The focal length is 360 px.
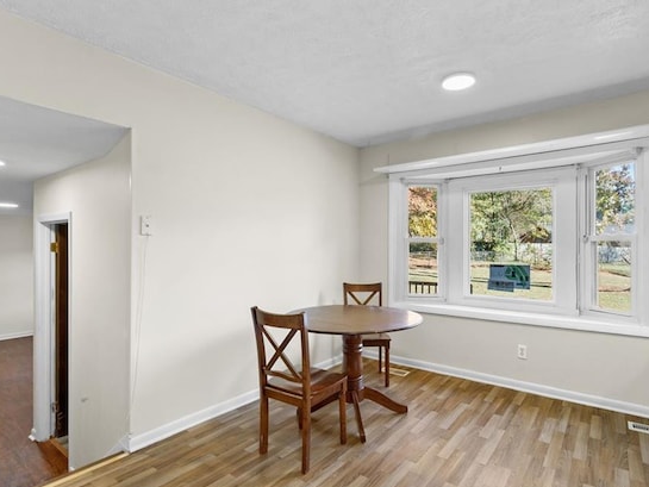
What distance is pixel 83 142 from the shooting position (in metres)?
2.54

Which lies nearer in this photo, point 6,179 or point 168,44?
point 168,44

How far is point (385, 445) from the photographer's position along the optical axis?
232 cm

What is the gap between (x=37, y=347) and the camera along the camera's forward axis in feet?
11.9

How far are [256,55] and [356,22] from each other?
0.69 meters

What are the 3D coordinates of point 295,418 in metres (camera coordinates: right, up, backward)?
(-0.21, -1.32, -2.71)

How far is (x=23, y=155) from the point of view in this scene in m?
2.88

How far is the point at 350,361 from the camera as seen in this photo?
2.71 m

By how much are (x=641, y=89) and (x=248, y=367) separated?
12.3 ft

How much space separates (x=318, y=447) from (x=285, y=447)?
22 cm

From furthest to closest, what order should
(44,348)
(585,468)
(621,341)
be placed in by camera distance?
(44,348) > (621,341) > (585,468)

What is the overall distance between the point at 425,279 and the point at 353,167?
1559mm

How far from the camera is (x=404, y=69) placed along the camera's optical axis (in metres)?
2.39

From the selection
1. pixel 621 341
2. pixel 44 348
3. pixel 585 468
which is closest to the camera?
pixel 585 468

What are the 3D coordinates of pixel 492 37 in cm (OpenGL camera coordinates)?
(95, 116, -200)

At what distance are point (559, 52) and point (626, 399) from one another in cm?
260

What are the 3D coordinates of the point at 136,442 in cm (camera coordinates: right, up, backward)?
(-120, -127, -231)

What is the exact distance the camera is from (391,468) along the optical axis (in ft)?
6.82

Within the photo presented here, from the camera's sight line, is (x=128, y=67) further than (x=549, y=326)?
No

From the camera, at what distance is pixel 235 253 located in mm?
2945

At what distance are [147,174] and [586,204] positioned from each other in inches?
142

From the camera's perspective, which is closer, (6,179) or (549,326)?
(549,326)

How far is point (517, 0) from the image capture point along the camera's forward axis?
169 centimetres
